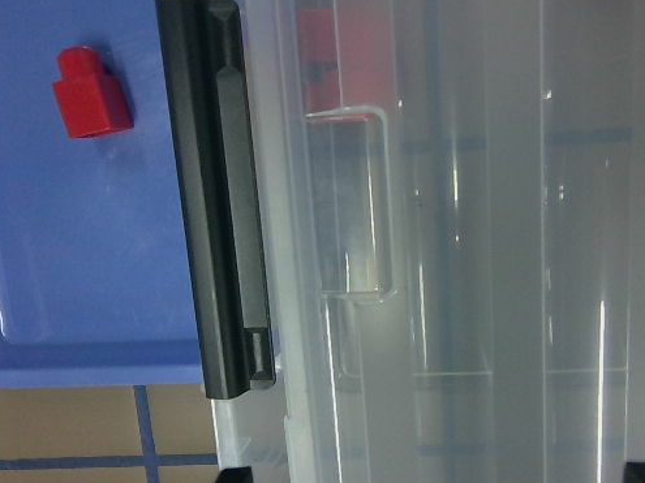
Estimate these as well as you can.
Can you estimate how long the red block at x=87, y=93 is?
5.9 centimetres.
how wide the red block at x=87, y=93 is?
4.0 centimetres.
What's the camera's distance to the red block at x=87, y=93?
40.1 centimetres.
